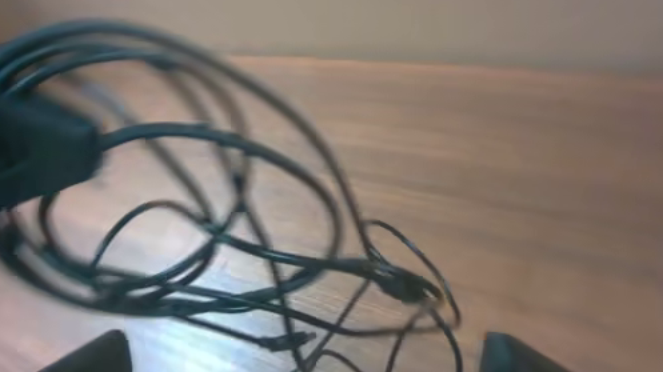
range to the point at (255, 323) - 39.3 cm.
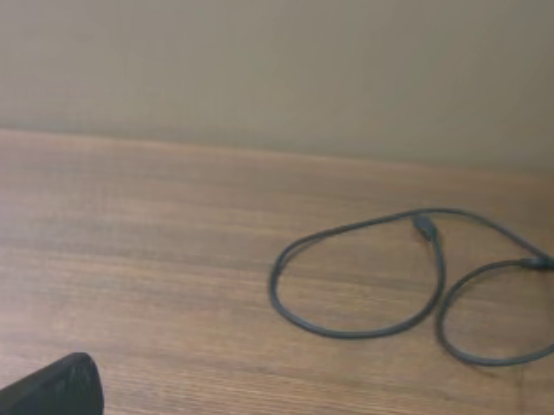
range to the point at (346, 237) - 48.8 cm.
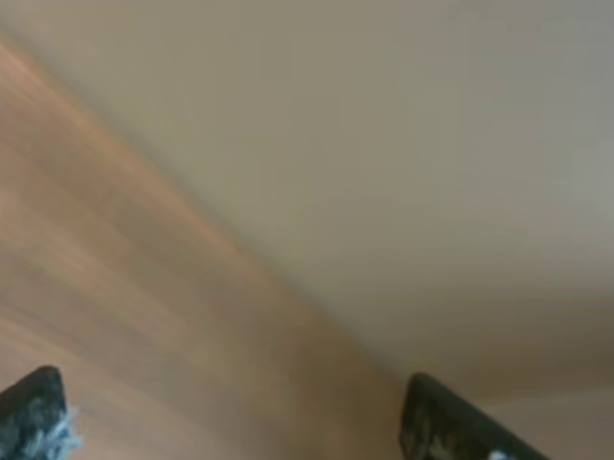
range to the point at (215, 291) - 59.7 cm.
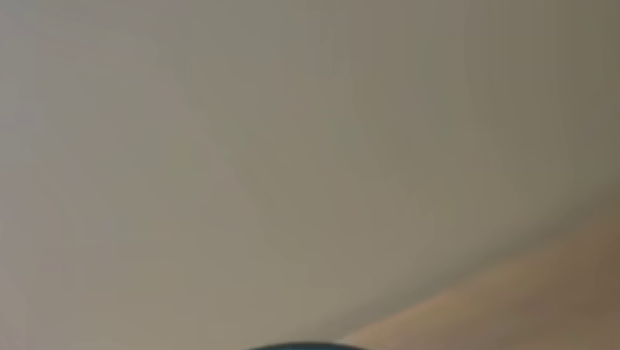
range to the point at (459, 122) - 58.7 cm.
